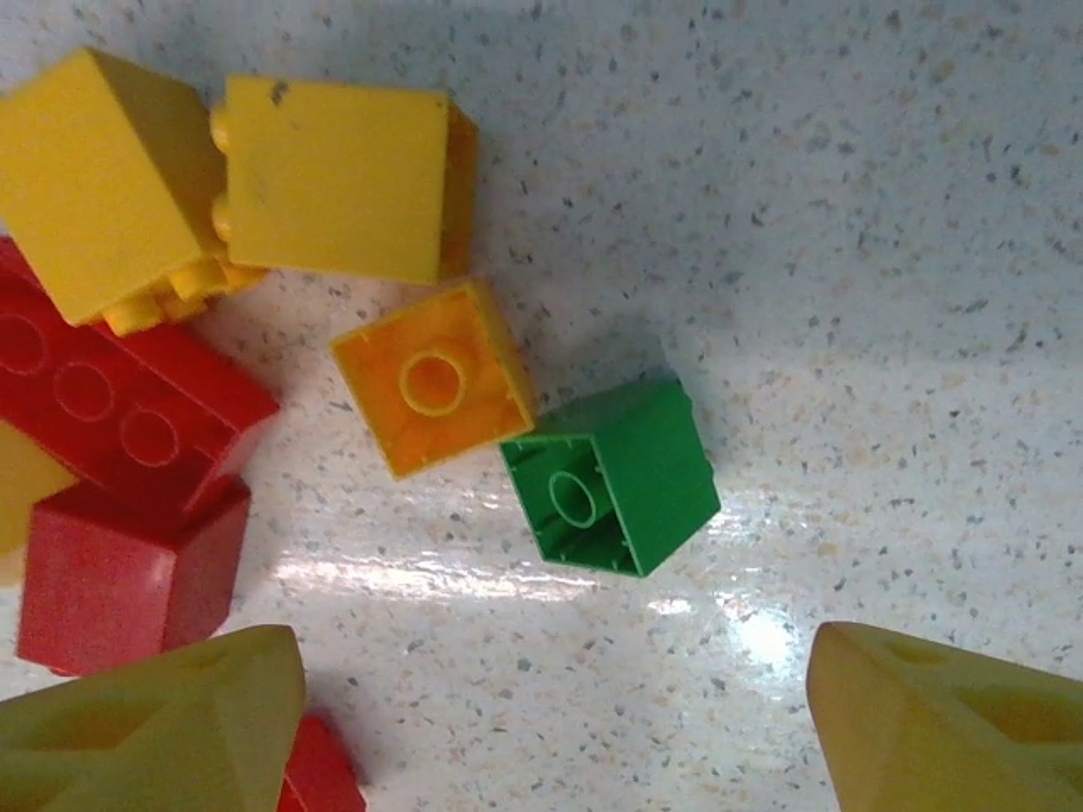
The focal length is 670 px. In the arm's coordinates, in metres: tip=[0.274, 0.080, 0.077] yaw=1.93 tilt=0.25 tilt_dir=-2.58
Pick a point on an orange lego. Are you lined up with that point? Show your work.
Orange lego: pixel (434, 373)
Where the gripper would land: (564, 525)
Offset right in the picture ≈ -0.026 m
Offset up in the picture ≈ 0.032 m
Picture right, in the arm's axes = (cos(yaw), sin(yaw)) = (cos(1.93), sin(1.93)) = (-0.352, 0.936)
Picture up, in the arm's axes = (-sin(yaw), cos(yaw)) = (-0.936, -0.352)
Move = offset right × picture right + offset up × picture up = -0.026 × (-0.352, 0.936) + 0.032 × (-0.936, -0.352) = (-0.021, -0.036) m
New position = tip + move = (0.274, 0.080) + (-0.021, -0.036) = (0.253, 0.044) m
Length of the move = √((-0.021)² + (-0.036)²) = 0.042 m
Lined up (within 0.02 m)? 0.042 ≥ 0.02, so no
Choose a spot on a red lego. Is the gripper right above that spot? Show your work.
Red lego: pixel (119, 592)
Where the gripper would land: (564, 525)
Offset right in the picture ≈ -0.093 m
Offset up in the picture ≈ -0.012 m
Picture right, in the arm's axes = (cos(yaw), sin(yaw)) = (cos(1.93), sin(1.93)) = (-0.352, 0.936)
Picture up, in the arm's axes = (-sin(yaw), cos(yaw)) = (-0.936, -0.352)
Move = offset right × picture right + offset up × picture up = -0.093 × (-0.352, 0.936) + (-0.012) × (-0.936, -0.352) = (0.044, -0.083) m
New position = tip + move = (0.274, 0.080) + (0.044, -0.083) = (0.318, -0.003) m
Length of the move = √(0.044² + (-0.083)²) = 0.094 m
Lined up (within 0.02 m)? 0.094 ≥ 0.02, so no
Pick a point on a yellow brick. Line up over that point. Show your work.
Yellow brick: pixel (351, 178)
Where the gripper would land: (564, 525)
Offset right in the picture ≈ -0.036 m
Offset up in the picture ≈ 0.069 m
Picture right, in the arm's axes = (cos(yaw), sin(yaw)) = (cos(1.93), sin(1.93)) = (-0.352, 0.936)
Picture up, in the arm's axes = (-sin(yaw), cos(yaw)) = (-0.936, -0.352)
Move = offset right × picture right + offset up × picture up = -0.036 × (-0.352, 0.936) + 0.069 × (-0.936, -0.352) = (-0.052, -0.058) m
New position = tip + move = (0.274, 0.080) + (-0.052, -0.058) = (0.222, 0.022) m
Length of the move = √((-0.052)² + (-0.058)²) = 0.078 m
Lined up already (within 0.02 m)? 0.078 ≥ 0.02, so no
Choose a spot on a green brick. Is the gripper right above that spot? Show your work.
Green brick: pixel (615, 477)
Where the gripper would land: (564, 525)
Offset right in the picture ≈ 0.010 m
Offset up in the picture ≈ 0.015 m
Picture right, in the arm's axes = (cos(yaw), sin(yaw)) = (cos(1.93), sin(1.93)) = (-0.352, 0.936)
Picture up, in the arm's axes = (-sin(yaw), cos(yaw)) = (-0.936, -0.352)
Move = offset right × picture right + offset up × picture up = 0.010 × (-0.352, 0.936) + 0.015 × (-0.936, -0.352) = (-0.018, 0.004) m
New position = tip + move = (0.274, 0.080) + (-0.018, 0.004) = (0.256, 0.084) m
Length of the move = √((-0.018)² + 0.004²) = 0.018 m
Lined up (within 0.02 m)? 0.018 < 0.02, so yes
